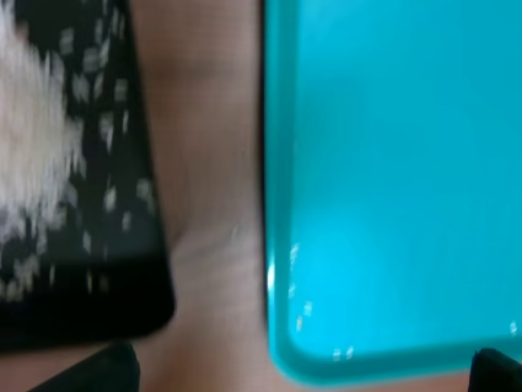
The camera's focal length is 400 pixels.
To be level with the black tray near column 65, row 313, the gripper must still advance 10.7 centimeters.
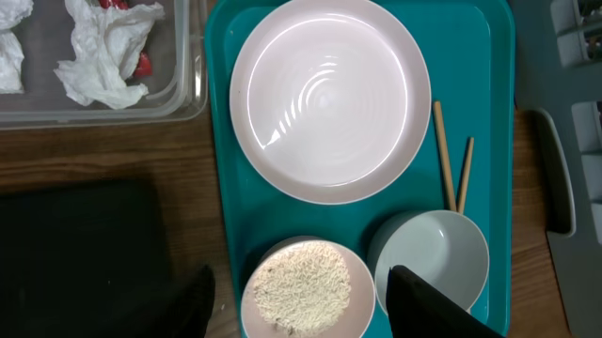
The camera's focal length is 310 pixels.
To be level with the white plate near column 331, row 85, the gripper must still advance 22.1 centimeters.
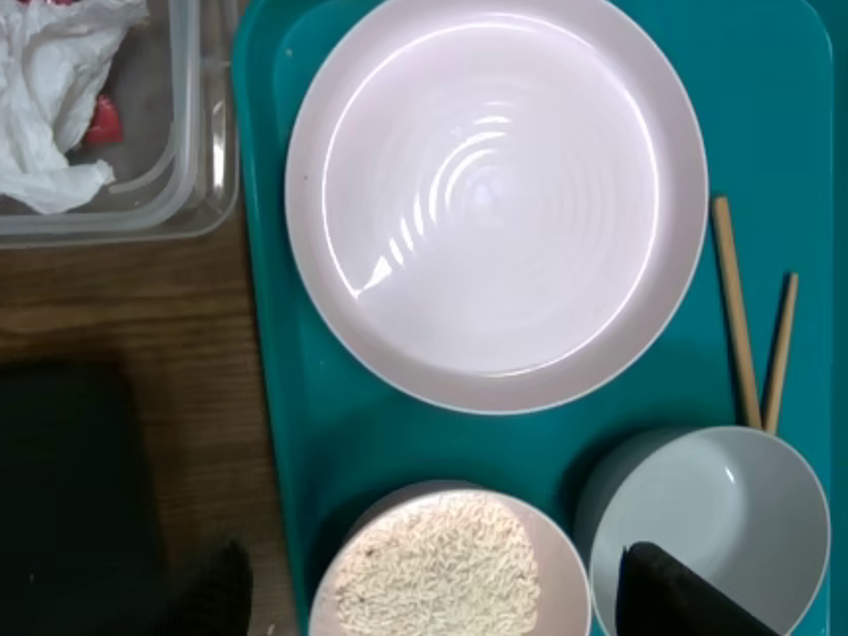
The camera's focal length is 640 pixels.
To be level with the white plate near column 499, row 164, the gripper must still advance 22.1 centimeters.
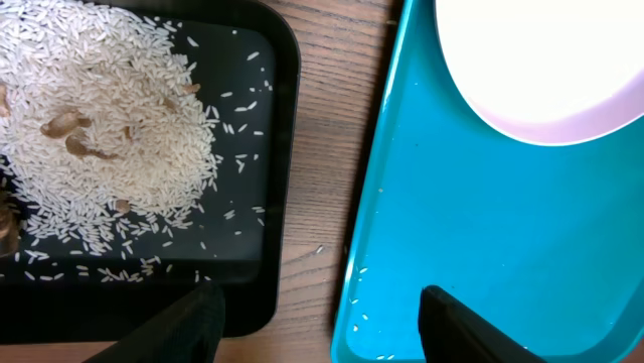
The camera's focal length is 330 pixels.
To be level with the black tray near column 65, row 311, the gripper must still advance 7.4 centimeters.
